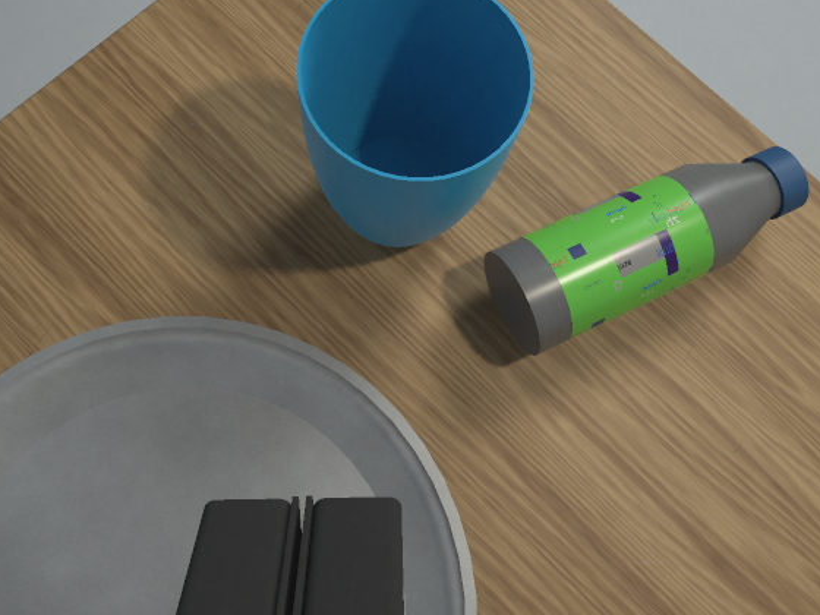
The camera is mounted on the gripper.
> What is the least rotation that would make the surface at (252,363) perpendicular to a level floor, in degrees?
60 deg
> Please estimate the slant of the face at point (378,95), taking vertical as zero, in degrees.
11 deg
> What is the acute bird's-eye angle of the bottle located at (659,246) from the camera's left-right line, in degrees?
26 deg
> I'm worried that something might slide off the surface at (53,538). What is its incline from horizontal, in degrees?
0 deg
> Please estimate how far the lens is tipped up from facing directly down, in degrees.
15 deg
